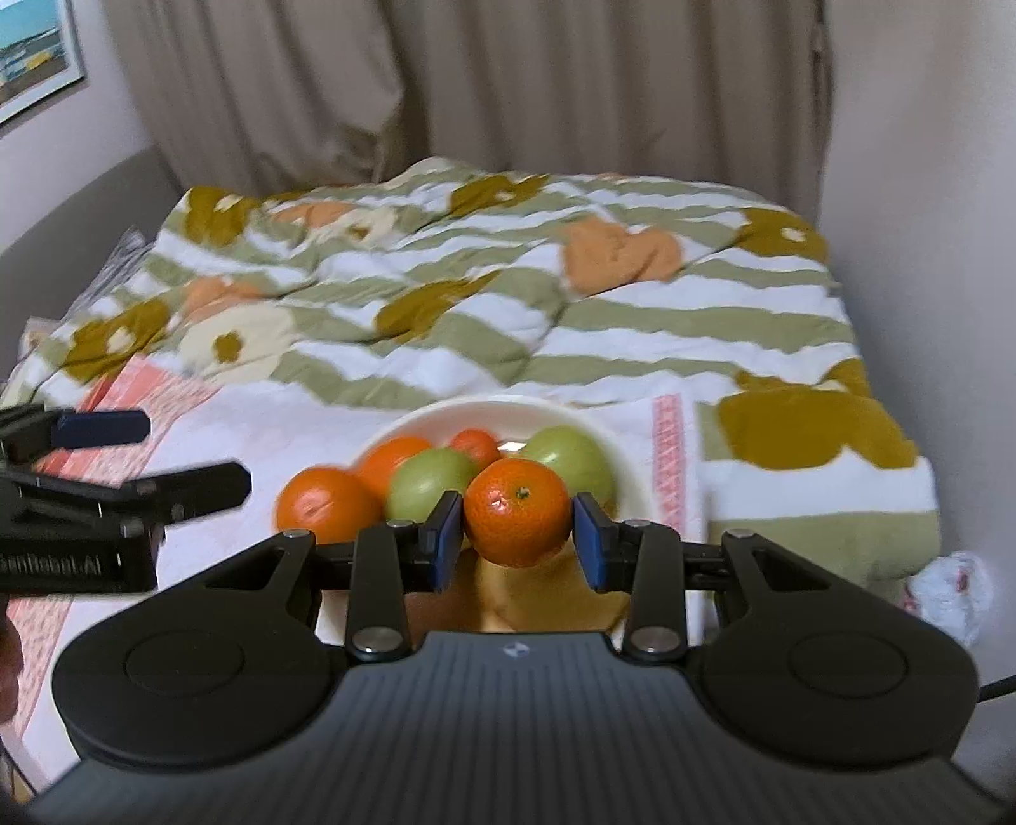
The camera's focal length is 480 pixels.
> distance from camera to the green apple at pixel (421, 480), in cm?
22.0 cm
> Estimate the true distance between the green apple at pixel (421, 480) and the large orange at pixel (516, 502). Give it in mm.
104 mm
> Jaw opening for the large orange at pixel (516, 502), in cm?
3.0 cm
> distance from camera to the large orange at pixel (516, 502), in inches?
5.0 in
